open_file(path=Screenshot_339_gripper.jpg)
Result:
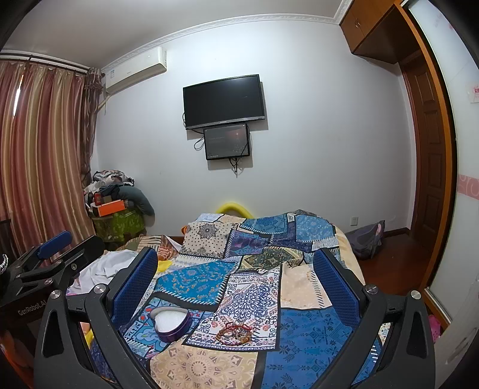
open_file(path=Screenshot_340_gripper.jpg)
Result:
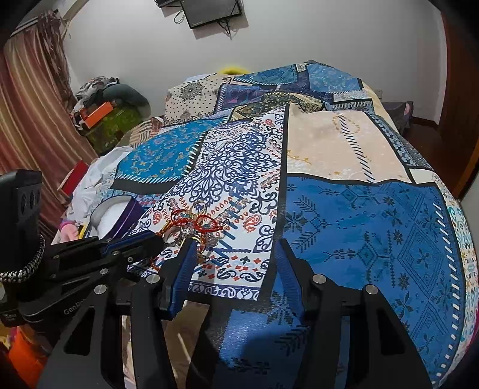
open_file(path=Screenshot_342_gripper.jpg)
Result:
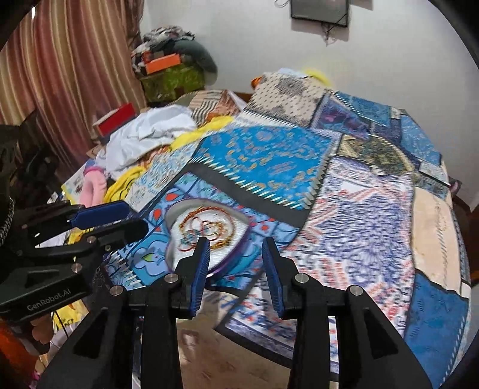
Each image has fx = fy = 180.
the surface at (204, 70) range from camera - 1.44m.
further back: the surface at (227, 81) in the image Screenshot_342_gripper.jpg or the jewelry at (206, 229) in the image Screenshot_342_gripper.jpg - The surface at (227, 81) in the image Screenshot_342_gripper.jpg.
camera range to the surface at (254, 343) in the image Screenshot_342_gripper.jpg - 0.10m.
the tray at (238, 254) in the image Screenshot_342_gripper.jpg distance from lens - 0.18m.
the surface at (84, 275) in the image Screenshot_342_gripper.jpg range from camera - 0.07m.
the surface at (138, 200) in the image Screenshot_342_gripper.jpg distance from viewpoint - 0.32m.
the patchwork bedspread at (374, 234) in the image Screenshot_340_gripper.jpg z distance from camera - 0.11m.
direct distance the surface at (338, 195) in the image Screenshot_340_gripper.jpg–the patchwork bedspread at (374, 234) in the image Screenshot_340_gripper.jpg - 0.06m.
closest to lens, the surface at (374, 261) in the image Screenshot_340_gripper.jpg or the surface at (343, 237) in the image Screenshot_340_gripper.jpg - The surface at (374, 261) in the image Screenshot_340_gripper.jpg.
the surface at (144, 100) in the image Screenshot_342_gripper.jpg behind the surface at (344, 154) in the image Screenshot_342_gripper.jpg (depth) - 1.13m.
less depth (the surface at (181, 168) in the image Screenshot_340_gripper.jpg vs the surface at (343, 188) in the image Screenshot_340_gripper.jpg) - The surface at (343, 188) in the image Screenshot_340_gripper.jpg.
